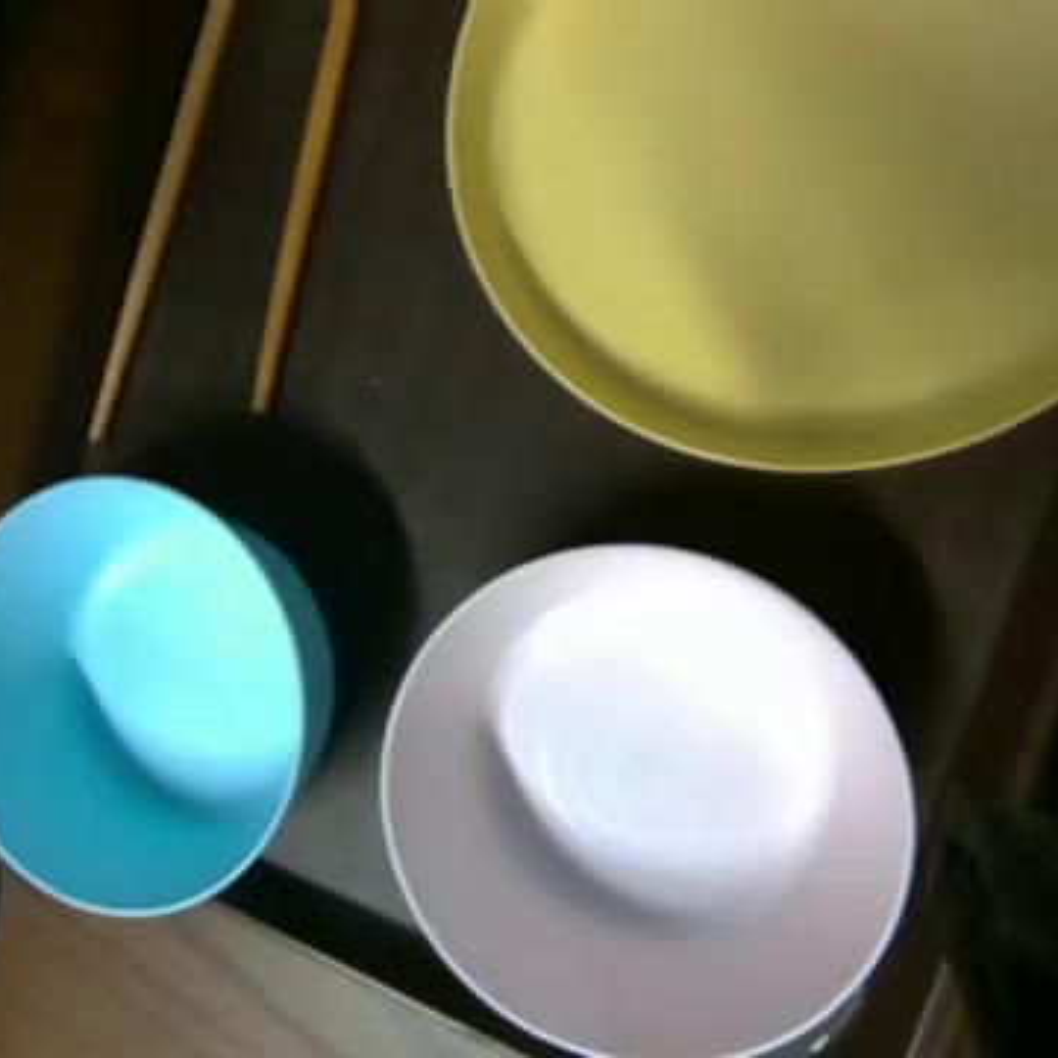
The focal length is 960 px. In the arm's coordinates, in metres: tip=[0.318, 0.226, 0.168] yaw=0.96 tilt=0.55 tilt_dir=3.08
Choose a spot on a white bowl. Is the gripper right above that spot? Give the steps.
White bowl: pixel (645, 736)
Going straight down, the gripper lands at: (635, 677)
Gap right in the image ≈ 0.002 m
Gap up in the image ≈ -0.015 m
Image right, in the arm's axes = (cos(yaw), sin(yaw)) = (cos(0.96), sin(0.96)) = (0.574, 0.819)
Image up, in the arm's axes = (-sin(yaw), cos(yaw)) = (-0.819, 0.574)
Move = gap right × image right + gap up × image up = 0.002 × (0.574, 0.819) + (-0.015) × (-0.819, 0.574) = (0.013, -0.007) m
Goal = tip + move = (0.318, 0.226) + (0.013, -0.007) = (0.331, 0.219) m
Length of the move = √(0.013² + (-0.007)²) = 0.015 m
Lined up (within 0.02 m)? 0.015 < 0.02, so yes
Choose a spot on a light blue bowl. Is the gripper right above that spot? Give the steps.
Light blue bowl: pixel (136, 677)
Going straight down, the gripper lands at: (635, 677)
Gap right in the image ≈ -0.158 m
Gap up in the image ≈ -0.008 m
Image right, in the arm's axes = (cos(yaw), sin(yaw)) = (cos(0.96), sin(0.96)) = (0.574, 0.819)
Image up, in the arm's axes = (-sin(yaw), cos(yaw)) = (-0.819, 0.574)
Move = gap right × image right + gap up × image up = -0.158 × (0.574, 0.819) + (-0.008) × (-0.819, 0.574) = (-0.084, -0.134) m
Goal = tip + move = (0.318, 0.226) + (-0.084, -0.134) = (0.234, 0.092) m
Length of the move = √((-0.084)² + (-0.134)²) = 0.158 m
Lined up (within 0.02 m)? 0.158 ≥ 0.02, so no
